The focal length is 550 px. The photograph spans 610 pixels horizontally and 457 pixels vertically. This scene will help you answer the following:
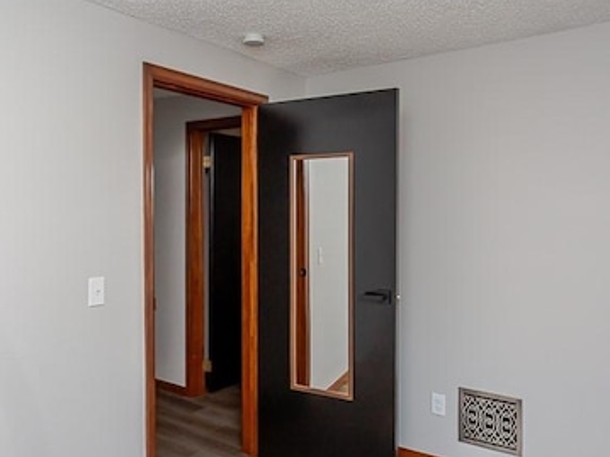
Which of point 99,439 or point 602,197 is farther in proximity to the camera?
point 602,197

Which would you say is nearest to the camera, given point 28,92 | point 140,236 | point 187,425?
point 28,92

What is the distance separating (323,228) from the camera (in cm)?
305

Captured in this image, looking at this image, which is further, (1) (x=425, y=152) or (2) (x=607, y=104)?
(1) (x=425, y=152)

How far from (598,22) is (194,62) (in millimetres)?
1884

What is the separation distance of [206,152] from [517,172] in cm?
227

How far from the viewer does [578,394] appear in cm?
273

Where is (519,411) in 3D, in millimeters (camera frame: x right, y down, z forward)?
(1085, 942, 2881)

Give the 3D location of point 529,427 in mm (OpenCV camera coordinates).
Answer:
(1124, 1009, 2851)

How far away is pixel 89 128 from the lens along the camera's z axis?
2188 millimetres

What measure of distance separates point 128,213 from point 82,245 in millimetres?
271

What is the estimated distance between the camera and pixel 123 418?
2.32 meters

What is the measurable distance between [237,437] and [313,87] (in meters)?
2.31

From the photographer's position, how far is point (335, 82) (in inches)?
138

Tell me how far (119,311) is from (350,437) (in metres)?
1.39

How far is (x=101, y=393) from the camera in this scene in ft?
7.31

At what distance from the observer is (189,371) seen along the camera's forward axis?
417cm

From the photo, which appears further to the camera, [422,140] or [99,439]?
[422,140]

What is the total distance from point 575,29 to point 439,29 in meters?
0.63

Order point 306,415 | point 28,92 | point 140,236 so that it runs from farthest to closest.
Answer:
point 306,415, point 140,236, point 28,92

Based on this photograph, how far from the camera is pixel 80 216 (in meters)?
2.15

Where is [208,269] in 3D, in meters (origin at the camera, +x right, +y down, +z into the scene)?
(-0.76, 0.32, 4.20)

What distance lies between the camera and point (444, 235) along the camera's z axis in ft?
10.2
